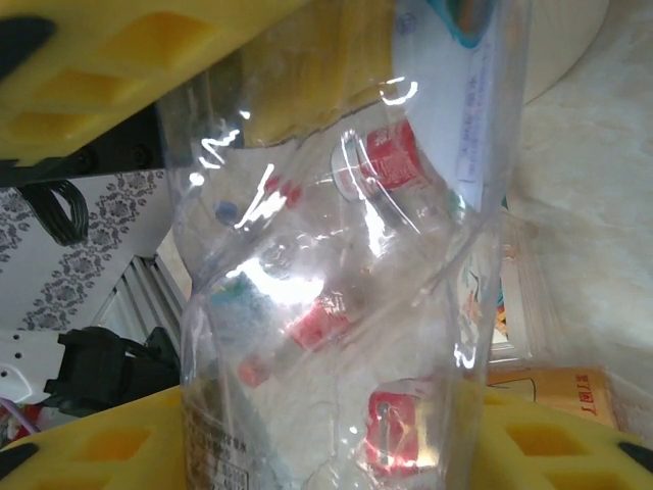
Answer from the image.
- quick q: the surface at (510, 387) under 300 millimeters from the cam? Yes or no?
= yes
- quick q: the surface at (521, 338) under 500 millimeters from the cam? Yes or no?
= yes
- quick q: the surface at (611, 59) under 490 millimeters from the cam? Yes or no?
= yes
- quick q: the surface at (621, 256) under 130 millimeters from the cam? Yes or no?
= no
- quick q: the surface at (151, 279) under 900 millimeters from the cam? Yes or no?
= yes
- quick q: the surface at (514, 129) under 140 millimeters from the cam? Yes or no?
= no
